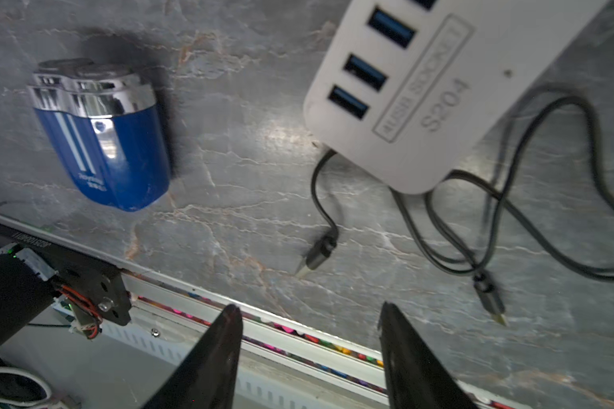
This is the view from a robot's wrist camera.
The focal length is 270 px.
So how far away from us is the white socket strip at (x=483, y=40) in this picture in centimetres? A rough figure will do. 7 centimeters
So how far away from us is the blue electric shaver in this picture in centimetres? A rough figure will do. 12 centimeters
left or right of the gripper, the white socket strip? Right
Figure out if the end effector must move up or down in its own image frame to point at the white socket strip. Up
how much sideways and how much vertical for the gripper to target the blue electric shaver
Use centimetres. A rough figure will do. 9 centimeters to the left; 5 centimeters up
